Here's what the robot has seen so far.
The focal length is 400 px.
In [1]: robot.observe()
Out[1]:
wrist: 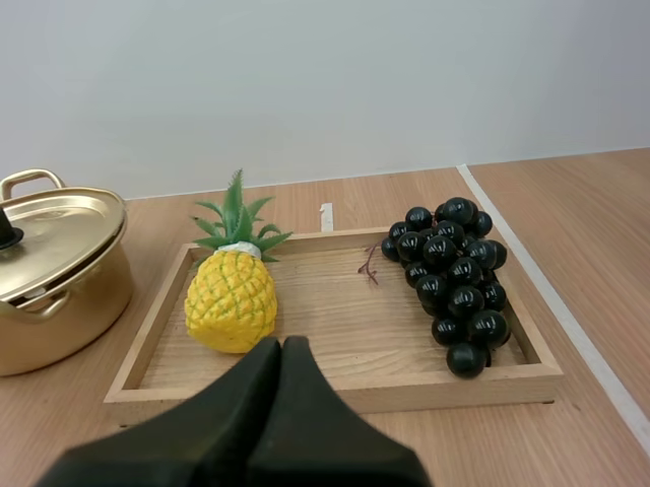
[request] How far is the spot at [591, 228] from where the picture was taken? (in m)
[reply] 0.354 m
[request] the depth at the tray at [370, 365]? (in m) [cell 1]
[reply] 0.251 m
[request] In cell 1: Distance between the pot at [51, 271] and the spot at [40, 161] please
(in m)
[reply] 0.294 m
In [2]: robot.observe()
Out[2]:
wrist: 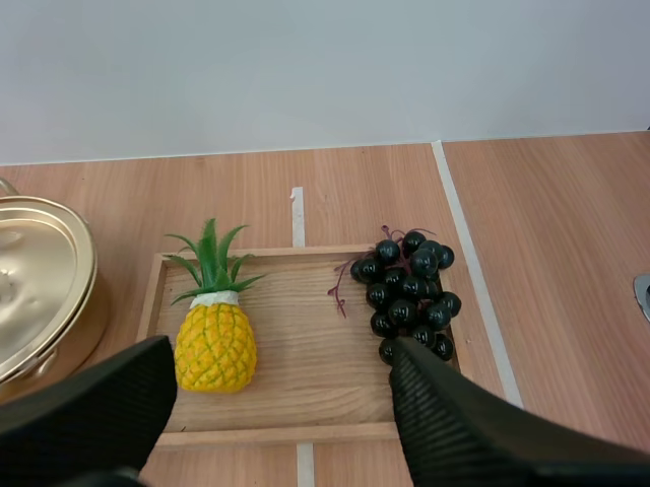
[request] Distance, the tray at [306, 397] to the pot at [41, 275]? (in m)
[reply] 0.221 m
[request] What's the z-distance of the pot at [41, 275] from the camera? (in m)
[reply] 0.295 m
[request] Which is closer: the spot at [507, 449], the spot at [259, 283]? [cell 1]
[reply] the spot at [507, 449]
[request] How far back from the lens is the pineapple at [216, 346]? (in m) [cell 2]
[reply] 0.270 m
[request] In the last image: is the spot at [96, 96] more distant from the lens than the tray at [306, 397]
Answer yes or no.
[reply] yes
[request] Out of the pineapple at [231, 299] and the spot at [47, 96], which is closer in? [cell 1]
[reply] the pineapple at [231, 299]
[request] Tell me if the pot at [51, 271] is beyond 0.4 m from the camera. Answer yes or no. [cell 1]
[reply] no
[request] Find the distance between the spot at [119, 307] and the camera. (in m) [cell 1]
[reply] 0.319 m
